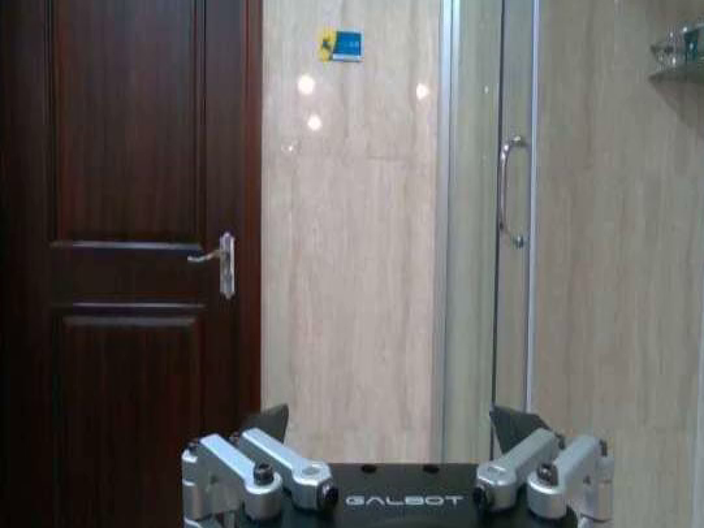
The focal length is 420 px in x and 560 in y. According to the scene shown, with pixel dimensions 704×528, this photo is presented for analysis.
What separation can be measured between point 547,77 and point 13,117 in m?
1.599

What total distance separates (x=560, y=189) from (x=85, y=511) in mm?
1650

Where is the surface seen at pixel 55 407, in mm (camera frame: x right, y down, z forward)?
(-896, 327, 1295)

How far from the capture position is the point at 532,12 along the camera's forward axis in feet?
2.615

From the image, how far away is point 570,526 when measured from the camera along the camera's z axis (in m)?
0.136

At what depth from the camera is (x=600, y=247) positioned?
4.266 ft

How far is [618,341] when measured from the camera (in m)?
1.301

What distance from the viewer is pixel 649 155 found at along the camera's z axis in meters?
1.311

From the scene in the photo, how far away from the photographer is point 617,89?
4.276 ft

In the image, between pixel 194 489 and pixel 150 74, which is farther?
pixel 150 74

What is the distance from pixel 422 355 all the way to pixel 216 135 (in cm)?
80.7

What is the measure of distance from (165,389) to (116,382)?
147mm

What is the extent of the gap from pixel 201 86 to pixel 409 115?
2.097ft

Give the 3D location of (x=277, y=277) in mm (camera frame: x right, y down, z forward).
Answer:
(-214, 30, 1238)

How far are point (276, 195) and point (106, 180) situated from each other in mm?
529

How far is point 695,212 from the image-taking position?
4.312 ft

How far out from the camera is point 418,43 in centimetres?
126.3

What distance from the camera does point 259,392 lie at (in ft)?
4.004

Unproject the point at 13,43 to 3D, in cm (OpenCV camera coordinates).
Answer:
(-98.7, -48.2, 127.8)
